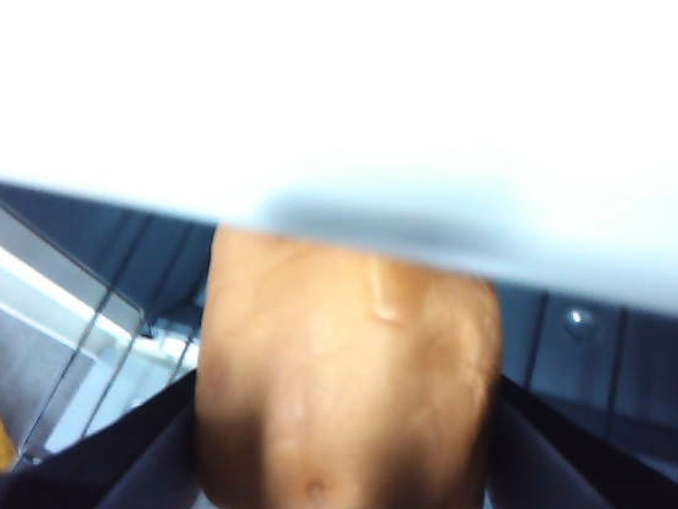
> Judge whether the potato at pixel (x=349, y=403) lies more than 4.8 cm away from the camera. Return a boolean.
True
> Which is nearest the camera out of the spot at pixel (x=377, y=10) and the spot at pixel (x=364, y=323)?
The spot at pixel (x=377, y=10).
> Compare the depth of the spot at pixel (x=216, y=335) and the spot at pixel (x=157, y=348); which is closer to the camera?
The spot at pixel (x=216, y=335).
